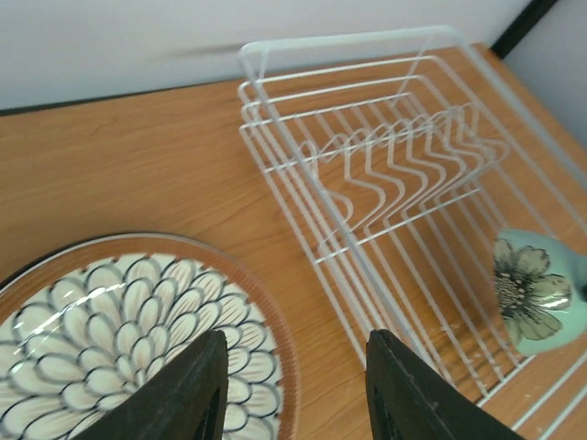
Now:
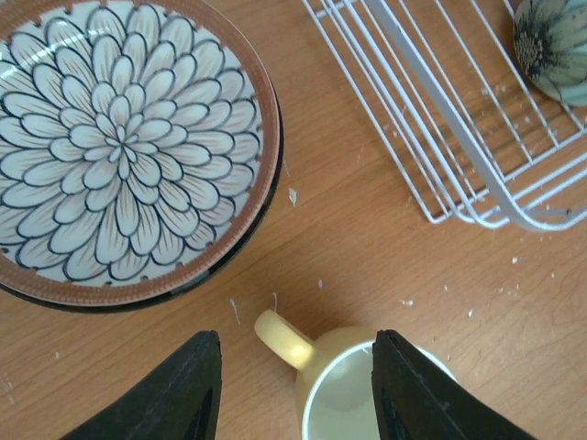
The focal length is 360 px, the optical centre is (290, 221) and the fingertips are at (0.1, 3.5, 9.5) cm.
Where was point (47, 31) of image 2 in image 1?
[89, 277]
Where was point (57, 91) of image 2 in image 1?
[80, 332]
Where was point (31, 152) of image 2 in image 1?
[40, 400]
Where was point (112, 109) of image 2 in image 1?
[135, 351]
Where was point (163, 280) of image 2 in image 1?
out of view
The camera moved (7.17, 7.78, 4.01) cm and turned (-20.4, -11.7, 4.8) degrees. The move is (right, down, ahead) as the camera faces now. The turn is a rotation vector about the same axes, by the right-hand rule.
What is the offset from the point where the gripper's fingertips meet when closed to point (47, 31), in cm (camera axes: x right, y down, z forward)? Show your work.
Same point in image 1: (89, 277)
Lens distortion: small
Corrected for the turn = (89, 277) rotated by (20.4, 11.7, -4.8) degrees = (177, 160)
Parallax in x = 177 - 47 = 130 px
Pixels from centre = 177 - 290 = -113 px
Depth = (focal length * move right - pixels from centre * move ahead) / parallax = (360 * 7.17 - (-113) * 4.01) / 130 = (2581.2 - (-453.13)) / 130 = 3034.33 / 130 = 23.3 cm
Right of the camera ~ -16.0 cm
Down from the camera ~ -12.4 cm
Offset = (right, down, depth) - fingertips = (-16.0, -12.4, 23.3) - (0.1, 3.5, 9.5) = (-16.1, -15.9, 13.8) cm
If I closed now, would that point be between the fingertips? no
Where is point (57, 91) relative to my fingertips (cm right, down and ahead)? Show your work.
Same point in image 1: (80, 332)
Lens distortion: small
Corrected for the turn = (80, 332) rotated by (20.4, 11.7, -4.8) degrees = (180, 209)
Parallax in x = 180 - 57 = 123 px
Pixels from centre = 180 - 290 = -110 px
Depth = (focal length * move right - pixels from centre * move ahead) / parallax = (360 * 7.17 - (-110) * 4.01) / 123 = (2581.2 - (-441.1)) / 123 = 3022.3 / 123 = 24.6 cm
Right of the camera ~ -16.2 cm
Down from the camera ~ -9.0 cm
Offset = (right, down, depth) - fingertips = (-16.2, -9.0, 24.6) - (0.1, 3.5, 9.5) = (-16.3, -12.5, 15.1) cm
If I closed now, would that point be between the fingertips? no
